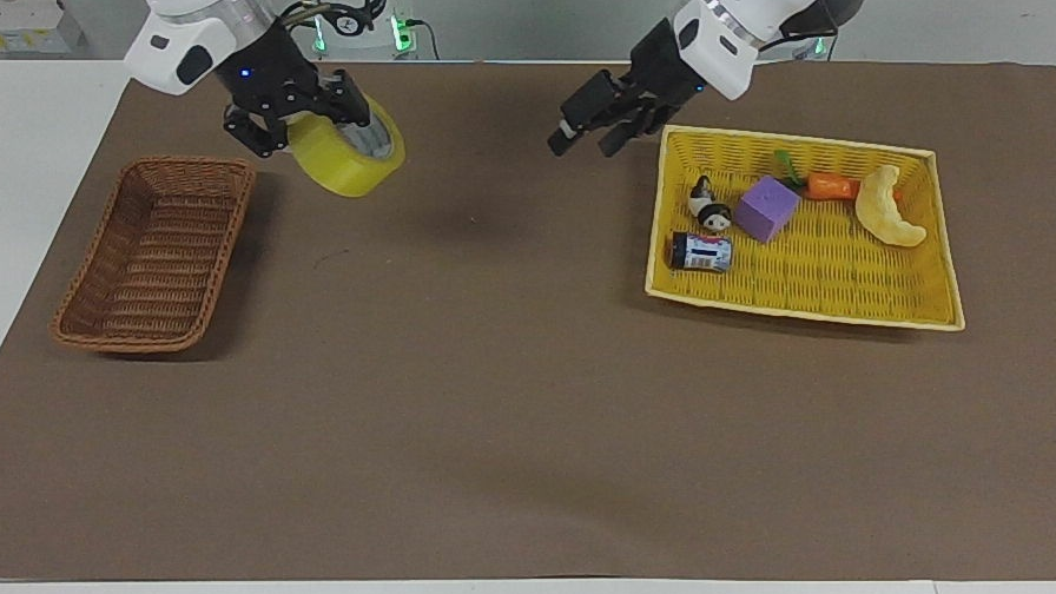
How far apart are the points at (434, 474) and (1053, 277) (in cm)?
87.9
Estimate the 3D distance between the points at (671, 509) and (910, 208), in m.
0.551
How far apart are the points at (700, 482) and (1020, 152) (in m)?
0.754
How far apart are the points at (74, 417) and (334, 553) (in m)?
0.369
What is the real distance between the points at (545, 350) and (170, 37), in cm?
56.9
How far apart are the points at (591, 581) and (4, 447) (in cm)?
70.4
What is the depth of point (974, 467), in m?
0.855
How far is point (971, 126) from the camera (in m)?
1.172
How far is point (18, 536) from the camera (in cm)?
79.6
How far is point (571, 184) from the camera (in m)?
1.098
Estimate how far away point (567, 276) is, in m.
1.000
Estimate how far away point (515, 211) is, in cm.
106.7
